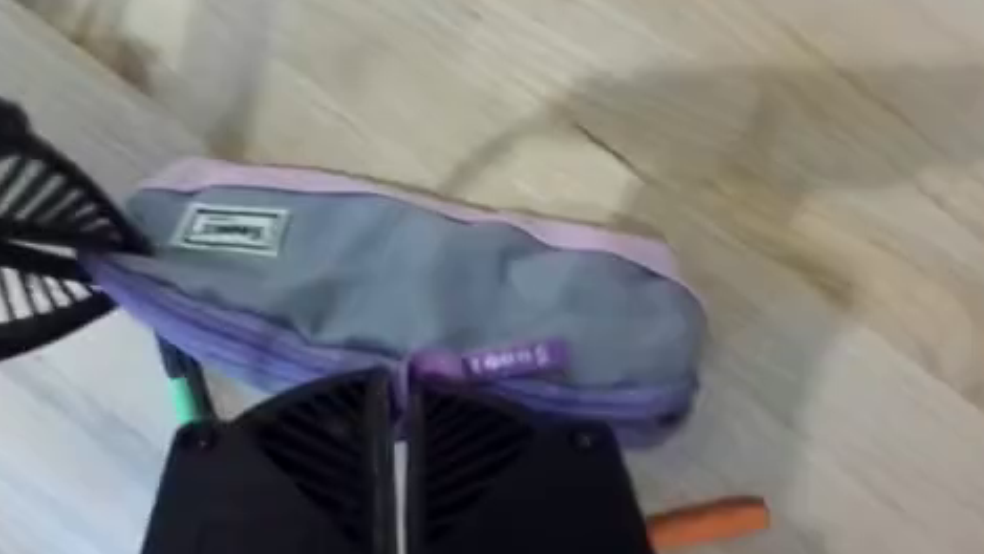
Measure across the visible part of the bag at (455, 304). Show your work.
True size ≈ 19.1 cm
Opposite edges: (107, 253), (701, 340)
Size in pixels = √((701 − 107)² + (340 − 253)²) = 600 px
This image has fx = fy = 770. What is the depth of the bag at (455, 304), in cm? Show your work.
Depth = focal length × true size / size in pixels = 770 × 19.1 / 600 = 24.5 cm
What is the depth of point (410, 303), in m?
0.225
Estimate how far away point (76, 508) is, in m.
0.387
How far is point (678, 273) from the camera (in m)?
0.278
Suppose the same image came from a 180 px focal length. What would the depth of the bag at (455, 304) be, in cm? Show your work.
Depth = focal length × true size / size in pixels = 180 × 19.1 / 600 = 5.7 cm
